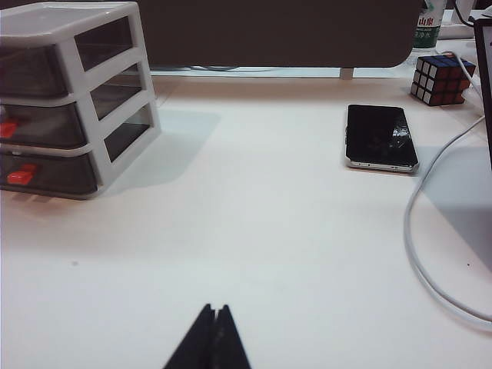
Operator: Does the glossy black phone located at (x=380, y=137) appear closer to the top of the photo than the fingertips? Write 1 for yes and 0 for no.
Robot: 1
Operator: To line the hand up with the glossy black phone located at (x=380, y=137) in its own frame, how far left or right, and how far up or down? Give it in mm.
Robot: 162 mm right, 95 mm down
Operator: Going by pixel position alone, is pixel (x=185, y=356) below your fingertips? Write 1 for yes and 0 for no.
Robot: 1
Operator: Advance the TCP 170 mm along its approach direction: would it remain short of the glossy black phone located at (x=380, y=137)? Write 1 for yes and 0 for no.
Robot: 1
